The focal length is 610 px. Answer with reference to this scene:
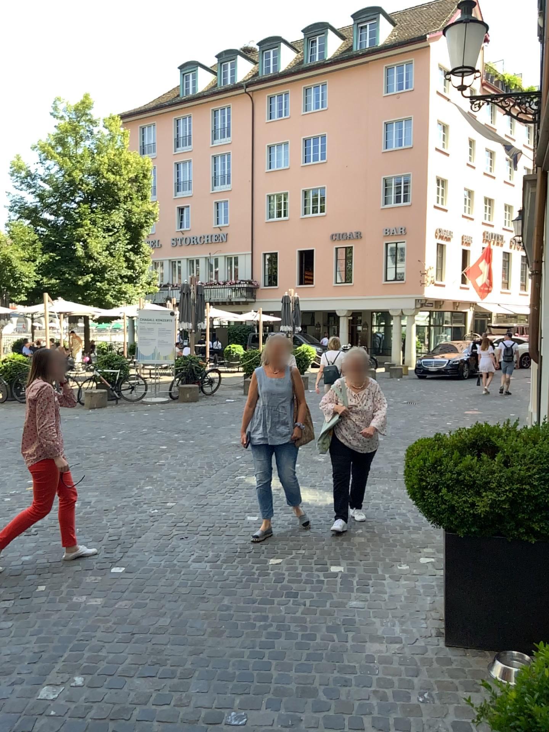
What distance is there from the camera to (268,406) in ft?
15.9

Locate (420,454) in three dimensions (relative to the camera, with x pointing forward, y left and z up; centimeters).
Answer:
(338, -80, -50)

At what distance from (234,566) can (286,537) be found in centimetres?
70

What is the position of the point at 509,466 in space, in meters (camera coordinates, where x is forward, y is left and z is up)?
(3.03, -1.16, -0.51)

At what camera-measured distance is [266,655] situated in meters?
3.10

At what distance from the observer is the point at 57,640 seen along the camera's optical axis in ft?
10.7

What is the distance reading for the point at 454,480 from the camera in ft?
10.3

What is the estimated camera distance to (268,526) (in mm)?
4777

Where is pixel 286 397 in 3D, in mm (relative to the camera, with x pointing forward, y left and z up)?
(4812, -81, -265)

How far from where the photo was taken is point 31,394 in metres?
4.32

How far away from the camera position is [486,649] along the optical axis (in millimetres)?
3088

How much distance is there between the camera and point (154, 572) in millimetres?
4203

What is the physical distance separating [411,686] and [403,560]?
1.60m

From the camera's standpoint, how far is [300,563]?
171 inches

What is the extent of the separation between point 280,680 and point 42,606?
1654mm

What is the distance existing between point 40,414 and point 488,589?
3.12 metres

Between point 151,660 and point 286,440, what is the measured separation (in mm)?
2154
